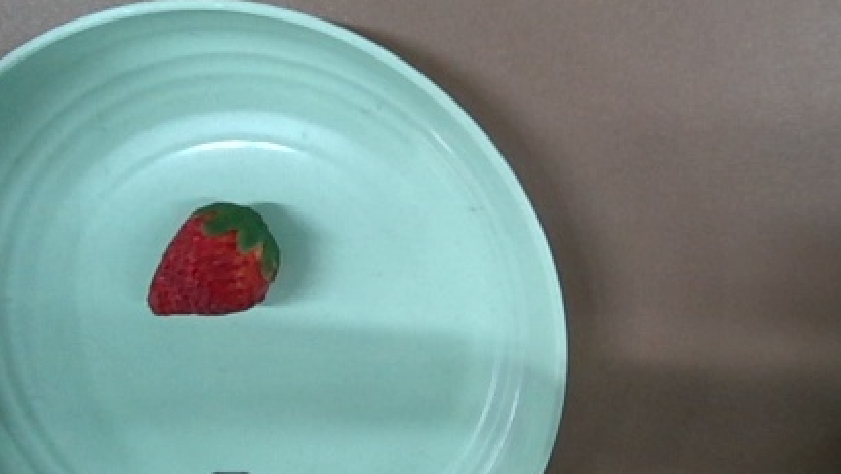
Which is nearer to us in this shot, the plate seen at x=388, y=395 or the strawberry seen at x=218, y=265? strawberry
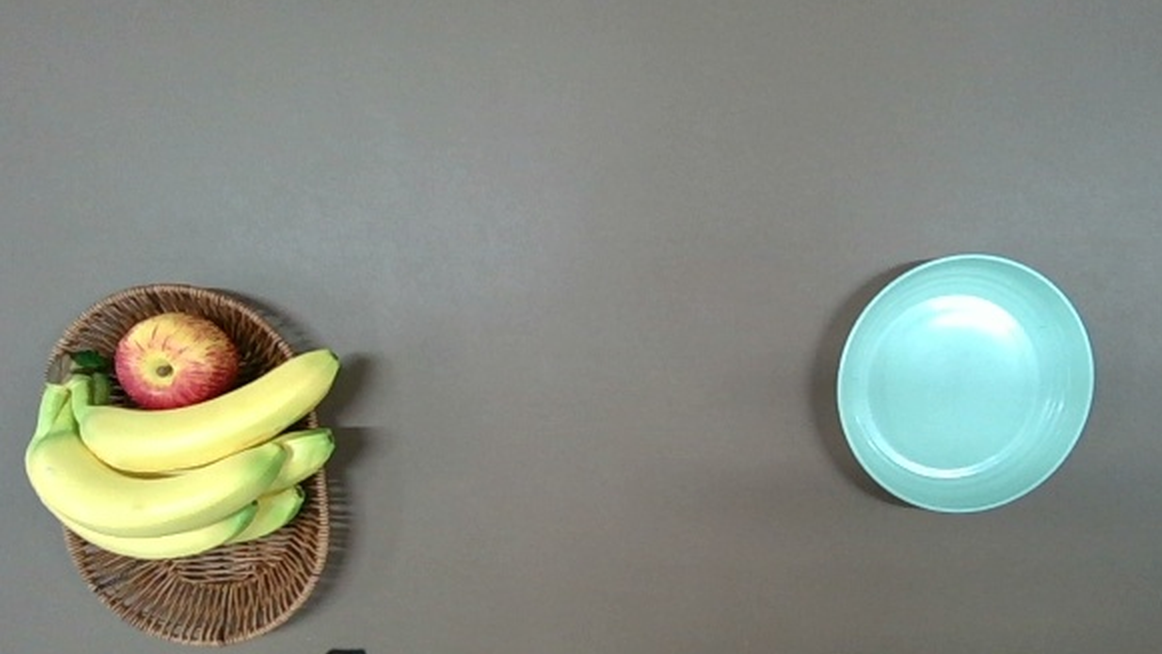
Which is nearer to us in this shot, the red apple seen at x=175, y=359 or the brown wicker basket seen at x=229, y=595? red apple
